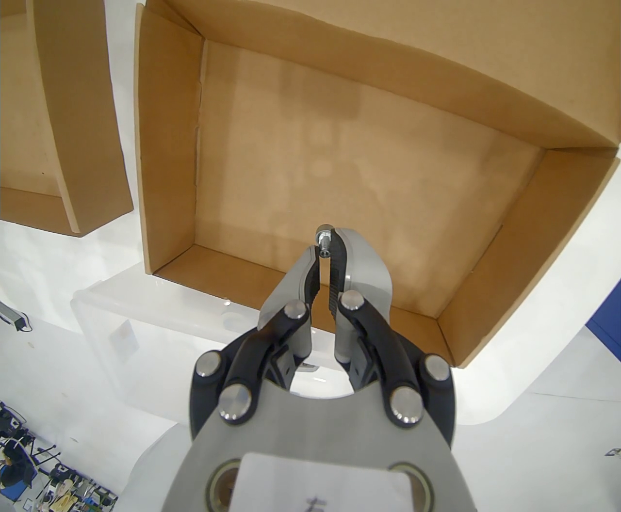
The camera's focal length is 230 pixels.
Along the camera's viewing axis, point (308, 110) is 20 centimetres out.
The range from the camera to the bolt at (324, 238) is 13 centimetres.
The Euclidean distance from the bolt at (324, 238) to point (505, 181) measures 19 centimetres.
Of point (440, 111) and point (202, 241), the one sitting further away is point (202, 241).
